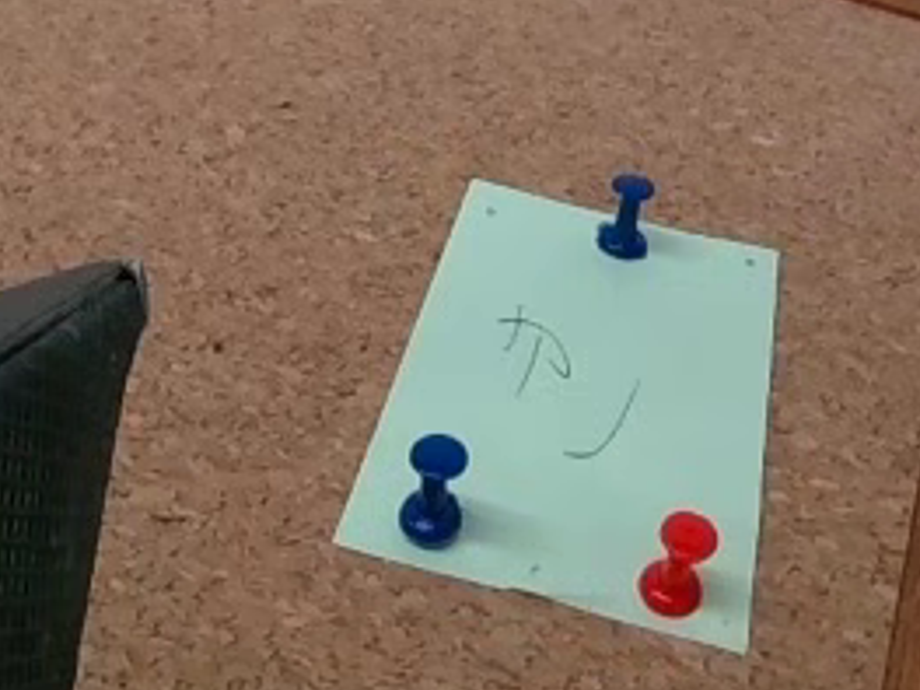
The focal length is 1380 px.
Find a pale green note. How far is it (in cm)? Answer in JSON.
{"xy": [599, 380], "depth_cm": 19.5}
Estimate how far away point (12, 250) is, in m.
0.201
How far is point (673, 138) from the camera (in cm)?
24.6
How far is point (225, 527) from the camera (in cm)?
16.7
